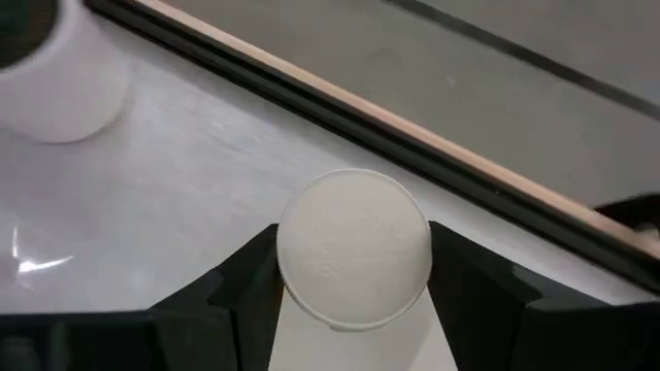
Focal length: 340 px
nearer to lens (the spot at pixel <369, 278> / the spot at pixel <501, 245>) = spot at pixel <369, 278>
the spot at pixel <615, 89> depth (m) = 0.718
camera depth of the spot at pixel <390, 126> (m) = 0.267
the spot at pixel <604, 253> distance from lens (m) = 0.242
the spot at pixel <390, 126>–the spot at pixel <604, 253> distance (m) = 0.182
